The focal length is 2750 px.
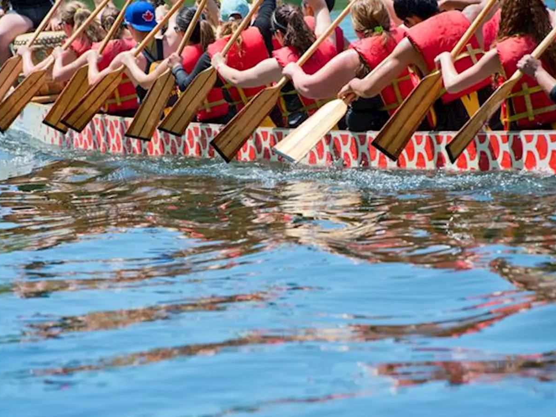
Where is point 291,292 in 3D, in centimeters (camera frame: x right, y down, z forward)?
(6, 34, 1120)

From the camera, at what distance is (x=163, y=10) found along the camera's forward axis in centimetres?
2359

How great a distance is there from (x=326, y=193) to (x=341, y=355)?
6488mm

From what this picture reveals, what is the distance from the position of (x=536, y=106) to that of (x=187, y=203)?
91.3 inches

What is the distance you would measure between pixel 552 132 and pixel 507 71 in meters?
0.63

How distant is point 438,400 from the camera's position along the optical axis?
8.22 metres

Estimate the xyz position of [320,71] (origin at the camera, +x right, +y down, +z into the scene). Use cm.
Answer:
(26, -84, 1691)

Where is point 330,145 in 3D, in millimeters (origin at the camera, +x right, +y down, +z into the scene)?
(329, -393, 17204)

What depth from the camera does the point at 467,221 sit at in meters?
13.3

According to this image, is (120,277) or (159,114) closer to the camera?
(120,277)

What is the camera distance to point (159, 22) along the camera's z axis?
21.4 meters

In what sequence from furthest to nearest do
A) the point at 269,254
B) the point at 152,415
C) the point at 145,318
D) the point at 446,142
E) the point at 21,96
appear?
the point at 21,96, the point at 446,142, the point at 269,254, the point at 145,318, the point at 152,415

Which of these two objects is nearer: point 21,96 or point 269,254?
point 269,254

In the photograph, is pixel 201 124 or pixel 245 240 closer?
pixel 245 240

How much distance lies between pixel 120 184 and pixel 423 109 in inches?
135

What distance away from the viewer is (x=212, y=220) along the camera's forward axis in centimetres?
1489

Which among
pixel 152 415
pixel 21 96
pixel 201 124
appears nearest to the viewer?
pixel 152 415

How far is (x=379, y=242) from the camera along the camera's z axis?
1275 centimetres

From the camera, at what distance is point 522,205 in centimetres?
1374

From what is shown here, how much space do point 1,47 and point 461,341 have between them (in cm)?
1964

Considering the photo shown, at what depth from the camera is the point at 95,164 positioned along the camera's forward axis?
21122 millimetres

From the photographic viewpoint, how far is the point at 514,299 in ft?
33.8

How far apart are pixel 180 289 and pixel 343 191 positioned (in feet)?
14.2
